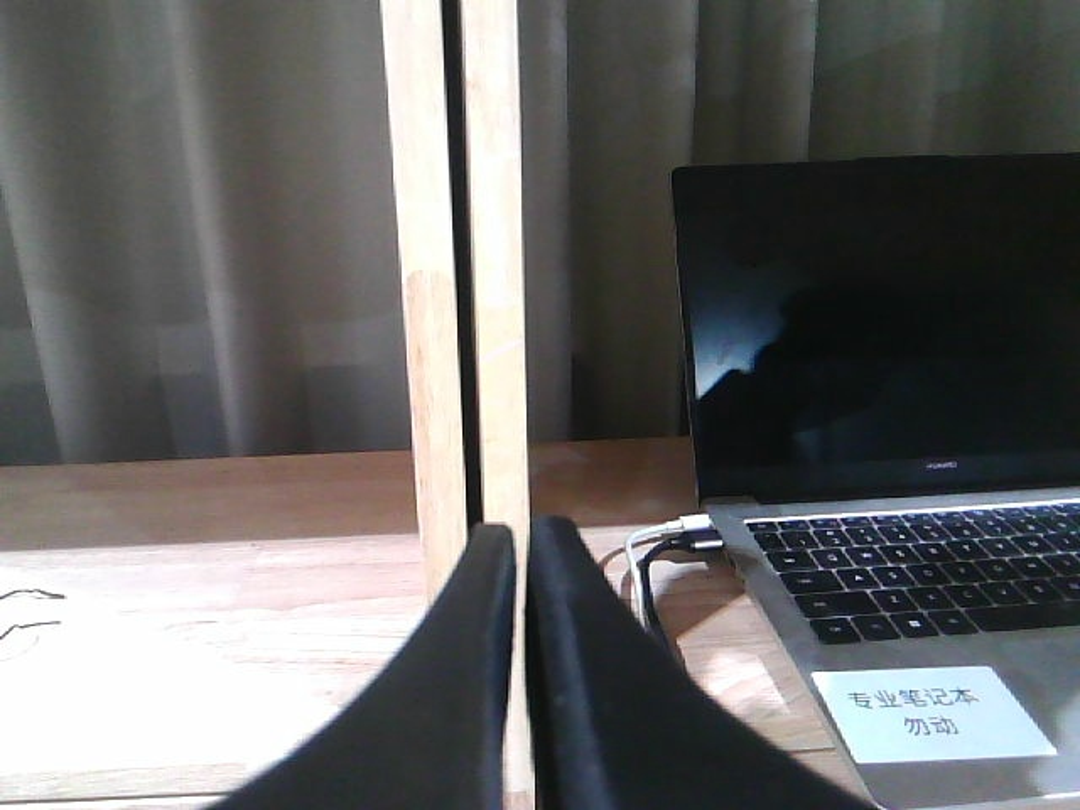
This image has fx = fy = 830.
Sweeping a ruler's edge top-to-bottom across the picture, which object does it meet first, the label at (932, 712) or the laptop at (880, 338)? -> The laptop.
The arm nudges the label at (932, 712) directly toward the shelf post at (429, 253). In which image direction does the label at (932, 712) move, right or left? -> Left.
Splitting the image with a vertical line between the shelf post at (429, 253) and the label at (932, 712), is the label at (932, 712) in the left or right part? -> Right.
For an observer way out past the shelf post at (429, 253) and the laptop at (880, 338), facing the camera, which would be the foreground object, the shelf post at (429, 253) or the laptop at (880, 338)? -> The laptop.
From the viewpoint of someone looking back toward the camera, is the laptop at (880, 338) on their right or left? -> Left.
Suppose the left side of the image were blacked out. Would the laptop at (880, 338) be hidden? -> No.
